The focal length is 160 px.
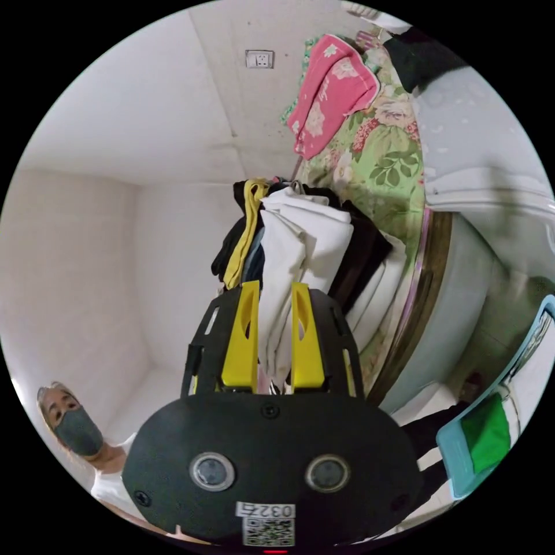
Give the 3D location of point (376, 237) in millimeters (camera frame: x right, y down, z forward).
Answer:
(118, -54, 169)

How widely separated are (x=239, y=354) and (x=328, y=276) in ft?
0.437

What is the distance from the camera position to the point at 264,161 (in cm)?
107.5

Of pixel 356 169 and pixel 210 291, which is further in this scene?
pixel 210 291

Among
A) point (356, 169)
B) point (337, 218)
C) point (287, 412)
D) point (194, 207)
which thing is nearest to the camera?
point (287, 412)

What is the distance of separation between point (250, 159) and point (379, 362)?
4.782 feet

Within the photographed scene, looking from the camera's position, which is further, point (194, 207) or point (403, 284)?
point (194, 207)

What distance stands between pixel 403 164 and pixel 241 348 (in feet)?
1.004

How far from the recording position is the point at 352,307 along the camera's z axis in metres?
0.223

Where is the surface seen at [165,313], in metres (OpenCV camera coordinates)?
(-1.591, 0.428, 1.953)

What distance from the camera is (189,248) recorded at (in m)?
1.783

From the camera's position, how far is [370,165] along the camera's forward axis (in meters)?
0.210

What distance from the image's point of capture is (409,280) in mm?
179

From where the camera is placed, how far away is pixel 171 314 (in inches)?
77.49

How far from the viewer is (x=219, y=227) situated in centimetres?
177.5

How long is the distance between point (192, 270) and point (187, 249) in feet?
0.891

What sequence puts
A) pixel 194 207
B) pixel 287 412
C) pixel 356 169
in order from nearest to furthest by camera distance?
pixel 287 412, pixel 356 169, pixel 194 207

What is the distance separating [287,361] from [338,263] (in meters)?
0.189

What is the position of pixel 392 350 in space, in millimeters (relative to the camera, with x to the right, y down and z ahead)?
(174, 103, 198)

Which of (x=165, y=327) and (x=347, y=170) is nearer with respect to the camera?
(x=347, y=170)

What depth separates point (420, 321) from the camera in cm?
18.9

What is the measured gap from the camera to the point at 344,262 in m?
0.174

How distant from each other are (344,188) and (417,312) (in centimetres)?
27.6
